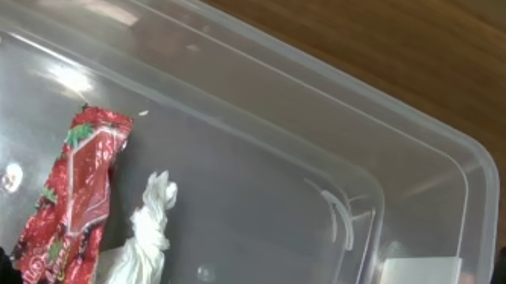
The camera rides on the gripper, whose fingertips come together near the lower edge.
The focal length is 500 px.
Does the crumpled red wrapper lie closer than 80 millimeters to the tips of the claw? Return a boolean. false
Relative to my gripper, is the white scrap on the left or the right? left
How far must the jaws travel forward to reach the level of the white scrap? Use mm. around 111 millimeters
